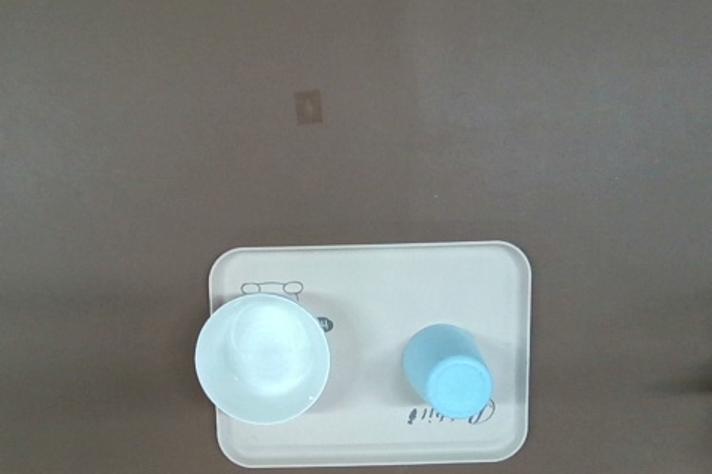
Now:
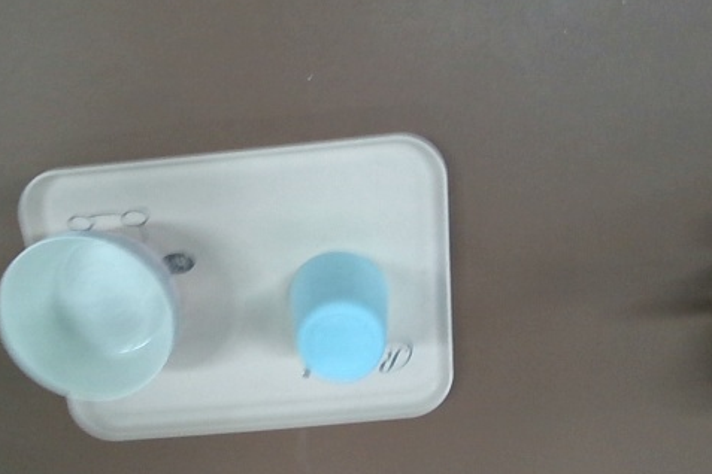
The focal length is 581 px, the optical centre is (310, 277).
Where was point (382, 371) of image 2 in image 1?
[471, 423]
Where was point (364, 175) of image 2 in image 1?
[469, 268]
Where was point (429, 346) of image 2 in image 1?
[508, 405]
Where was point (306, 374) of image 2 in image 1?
[410, 421]
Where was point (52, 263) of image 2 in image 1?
[234, 316]
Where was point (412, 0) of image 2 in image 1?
[511, 150]
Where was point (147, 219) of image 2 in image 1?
[301, 290]
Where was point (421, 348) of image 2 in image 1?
[502, 405]
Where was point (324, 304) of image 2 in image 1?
[451, 357]
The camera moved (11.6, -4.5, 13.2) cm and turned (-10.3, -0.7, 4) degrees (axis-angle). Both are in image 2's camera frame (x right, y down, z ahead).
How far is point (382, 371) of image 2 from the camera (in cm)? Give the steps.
Match in image 1: (471, 423)
Lens distortion: small
Without the rotation = (471, 423) rotated by (10.3, 0.7, -4) degrees = (480, 305)
Parallax in x = 480 - 382 = 98 px
Pixels from centre = 480 - 310 = 170 px
Depth = (focal length · move right - pixels from centre · move ahead) / parallax = (581 · 11.6 - 170 · 13.2) / 98 = (6739.6 - 2244) / 98 = 4495.6 / 98 = 45.9 cm
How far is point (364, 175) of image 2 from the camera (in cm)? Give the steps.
Match in image 1: (469, 268)
Lens distortion: small
Without the rotation = (469, 268) rotated by (10.3, 0.7, -4) degrees = (475, 150)
Parallax in x = 475 - 364 = 111 px
Pixels from centre = 475 - 310 = 165 px
Depth = (focal length · move right - pixels from centre · move ahead) / parallax = (581 · 11.6 - 165 · 13.2) / 111 = (6739.6 - 2178) / 111 = 4561.6 / 111 = 41.1 cm
